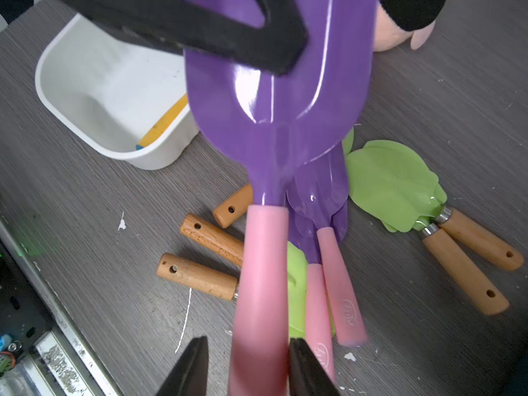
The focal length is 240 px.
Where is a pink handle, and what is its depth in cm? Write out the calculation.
Position in the image: (258, 372)
Endpoints: (235, 314), (287, 317)
Size in pixels = √((287 - 235)² + (317 - 314)²) = 52 px
Real size ≈ 1.8 cm
Distance = focal length × real size / size in pixels = 240 × 1.8 / 52 = 8.3 cm
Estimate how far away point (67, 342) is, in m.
0.257
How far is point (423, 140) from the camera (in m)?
0.282
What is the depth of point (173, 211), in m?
0.279
